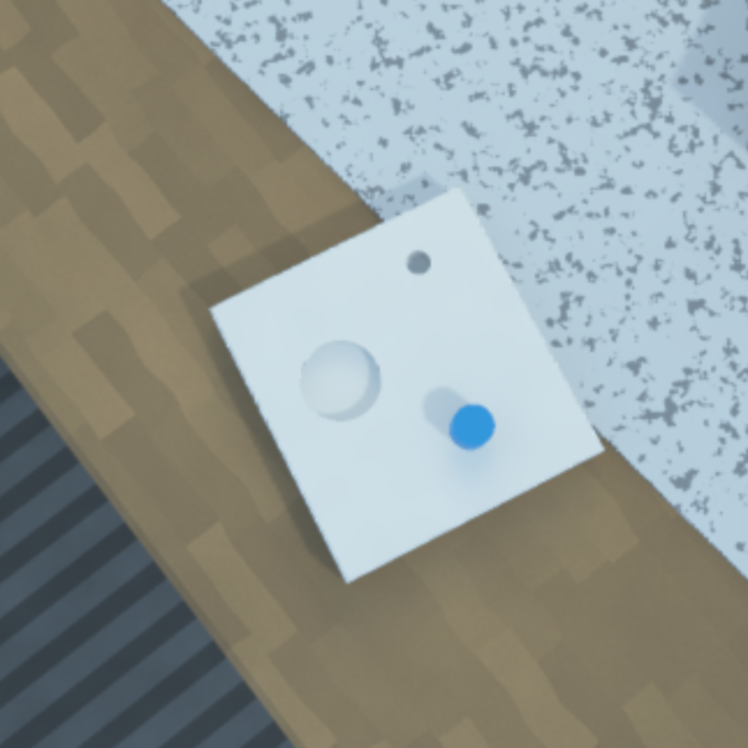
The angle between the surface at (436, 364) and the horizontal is 0 degrees.
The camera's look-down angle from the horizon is 80 degrees.
